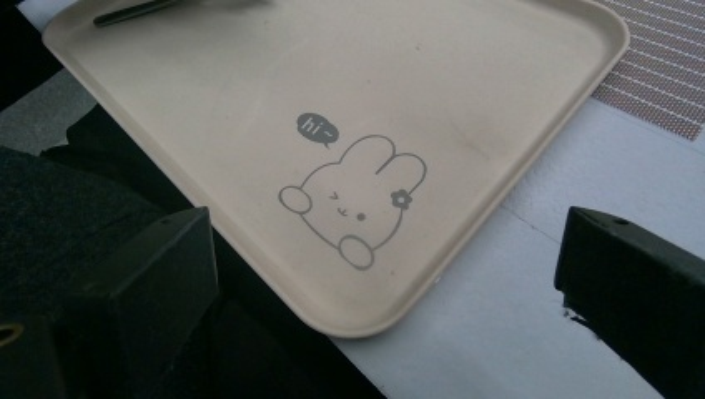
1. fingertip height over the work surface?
7.8 cm
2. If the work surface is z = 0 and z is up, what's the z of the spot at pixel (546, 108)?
0.0 cm
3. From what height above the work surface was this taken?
17.9 cm
